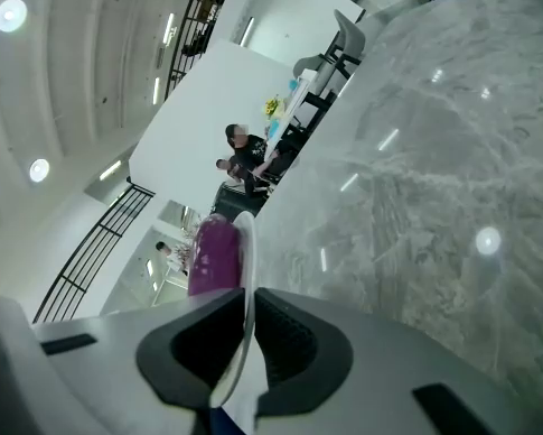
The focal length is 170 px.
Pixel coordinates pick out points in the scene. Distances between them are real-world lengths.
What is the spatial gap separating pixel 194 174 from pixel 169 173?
732 millimetres

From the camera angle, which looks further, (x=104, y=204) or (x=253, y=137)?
(x=104, y=204)

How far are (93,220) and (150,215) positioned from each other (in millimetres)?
1628

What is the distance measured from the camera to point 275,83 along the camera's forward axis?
7.467 ft

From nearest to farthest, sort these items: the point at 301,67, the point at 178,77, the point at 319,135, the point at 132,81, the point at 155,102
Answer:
the point at 319,135 → the point at 301,67 → the point at 178,77 → the point at 132,81 → the point at 155,102

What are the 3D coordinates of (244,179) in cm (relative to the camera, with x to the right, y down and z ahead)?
(-51.2, -72.6, 318.0)

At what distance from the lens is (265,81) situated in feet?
7.410

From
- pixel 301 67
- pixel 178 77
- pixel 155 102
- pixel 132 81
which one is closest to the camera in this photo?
pixel 301 67

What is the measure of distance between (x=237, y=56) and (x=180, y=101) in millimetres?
1354

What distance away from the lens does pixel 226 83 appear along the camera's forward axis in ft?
7.550

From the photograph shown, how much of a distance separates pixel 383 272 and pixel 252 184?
3.068 metres

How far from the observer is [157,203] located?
163.01 inches

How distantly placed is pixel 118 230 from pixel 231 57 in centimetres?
460.0

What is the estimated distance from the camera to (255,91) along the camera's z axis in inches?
94.09

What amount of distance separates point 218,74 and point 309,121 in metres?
1.739

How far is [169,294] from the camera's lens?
6.317 m

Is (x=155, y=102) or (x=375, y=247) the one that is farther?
(x=155, y=102)

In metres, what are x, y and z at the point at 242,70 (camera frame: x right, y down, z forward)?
(-0.403, -2.362, 2.145)

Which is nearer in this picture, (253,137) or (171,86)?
(253,137)

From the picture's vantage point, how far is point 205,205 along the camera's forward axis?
14.650ft

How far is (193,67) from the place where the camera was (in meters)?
2.083

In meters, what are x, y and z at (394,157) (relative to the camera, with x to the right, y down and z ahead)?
(0.163, -0.076, 0.193)

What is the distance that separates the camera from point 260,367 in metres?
0.259
